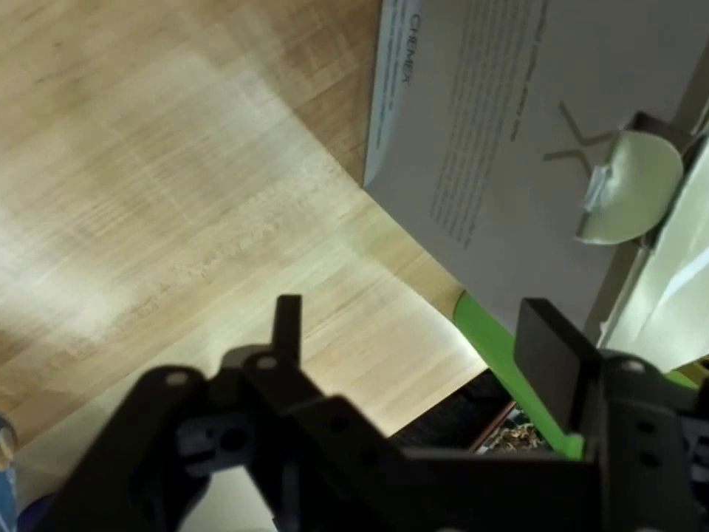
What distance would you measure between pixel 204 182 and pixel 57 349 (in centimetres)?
11.4

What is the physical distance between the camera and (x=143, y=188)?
0.780 feet

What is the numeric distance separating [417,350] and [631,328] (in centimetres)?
23.8

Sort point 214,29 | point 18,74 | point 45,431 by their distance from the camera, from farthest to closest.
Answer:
point 45,431 → point 214,29 → point 18,74

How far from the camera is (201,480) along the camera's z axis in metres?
0.112

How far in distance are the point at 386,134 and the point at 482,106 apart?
0.072 m

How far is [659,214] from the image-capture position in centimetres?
14.8

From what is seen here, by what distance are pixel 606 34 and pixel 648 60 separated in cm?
1.5

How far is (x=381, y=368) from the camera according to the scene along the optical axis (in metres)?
0.401

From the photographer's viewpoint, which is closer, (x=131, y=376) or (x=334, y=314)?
(x=131, y=376)

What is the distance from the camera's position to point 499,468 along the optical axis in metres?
0.094

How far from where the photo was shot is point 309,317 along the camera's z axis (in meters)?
0.334

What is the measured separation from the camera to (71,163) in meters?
0.217

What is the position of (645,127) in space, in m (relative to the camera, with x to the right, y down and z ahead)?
(0.074, -0.036, 0.145)

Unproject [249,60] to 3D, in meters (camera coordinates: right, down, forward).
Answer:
(-0.045, -0.087, 0.228)

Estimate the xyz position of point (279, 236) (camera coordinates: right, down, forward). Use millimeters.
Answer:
(-40, -16, 288)

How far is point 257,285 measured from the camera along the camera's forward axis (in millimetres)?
300

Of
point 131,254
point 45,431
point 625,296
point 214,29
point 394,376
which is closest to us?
point 625,296

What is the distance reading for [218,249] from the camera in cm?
27.4

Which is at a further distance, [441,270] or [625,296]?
[441,270]

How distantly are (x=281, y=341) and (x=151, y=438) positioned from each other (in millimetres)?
45

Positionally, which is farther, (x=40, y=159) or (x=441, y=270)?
(x=441, y=270)

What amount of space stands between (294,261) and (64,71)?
0.484 ft
